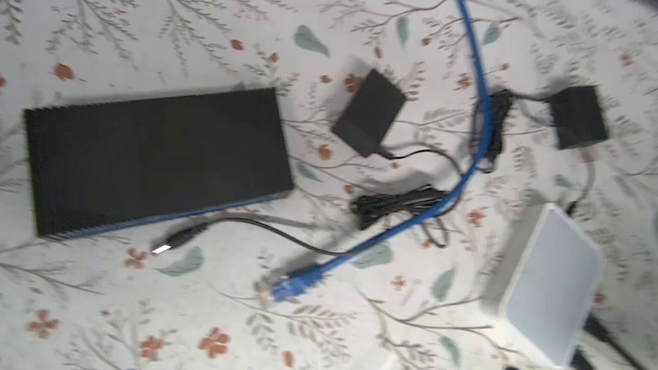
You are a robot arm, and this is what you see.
(1) Disregarding distance from the camera, which is smaller: the small black power adapter or the white rounded rectangular box at (548, 287)?
Solution: The small black power adapter
(2) in this photo, which way does the flat black box-shaped switch have to slide to end up at the small black power adapter: right or left?
Solution: Right
(3) Looking at the picture, would you say the small black power adapter is left or right of the white rounded rectangular box at (548, 287)?
Solution: Left
